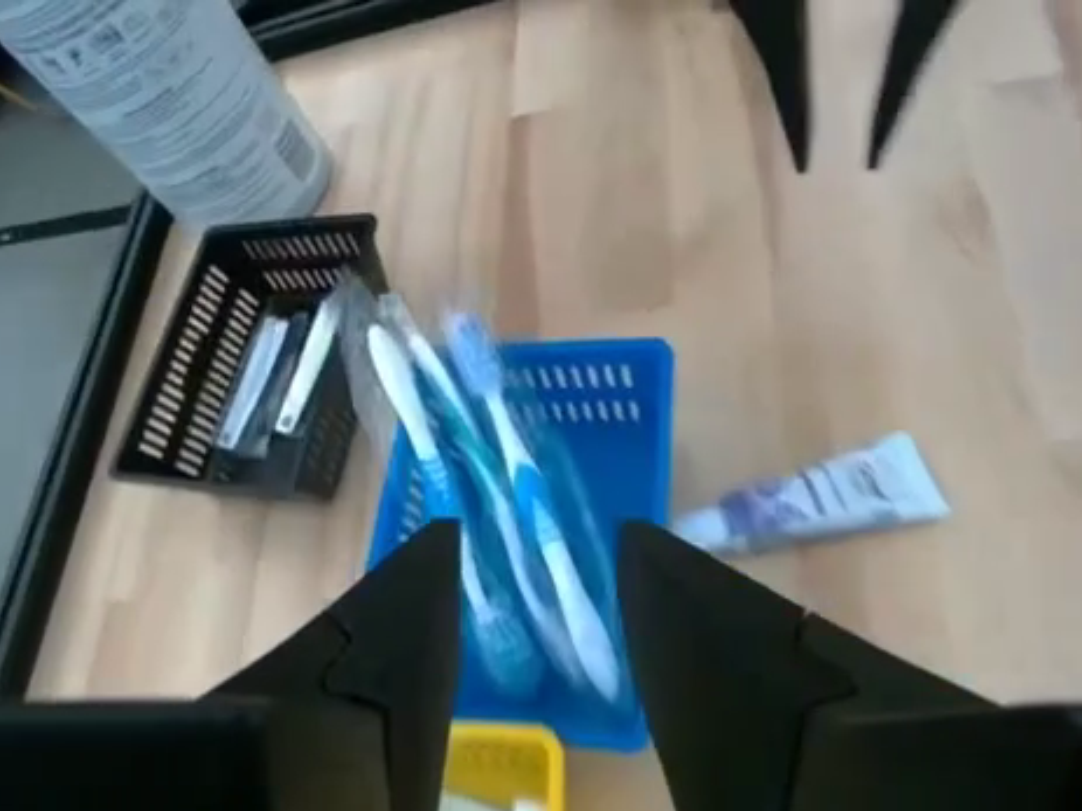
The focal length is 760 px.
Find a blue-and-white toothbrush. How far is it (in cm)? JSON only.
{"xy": [475, 354], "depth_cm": 30.8}
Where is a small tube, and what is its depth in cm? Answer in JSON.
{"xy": [865, 491], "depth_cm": 29.1}
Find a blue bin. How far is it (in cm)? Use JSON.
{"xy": [599, 384], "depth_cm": 32.5}
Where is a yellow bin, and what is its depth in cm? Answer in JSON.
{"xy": [505, 758], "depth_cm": 27.4}
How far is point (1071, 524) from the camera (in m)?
0.274
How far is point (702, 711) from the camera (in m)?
0.076
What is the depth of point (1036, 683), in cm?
25.7
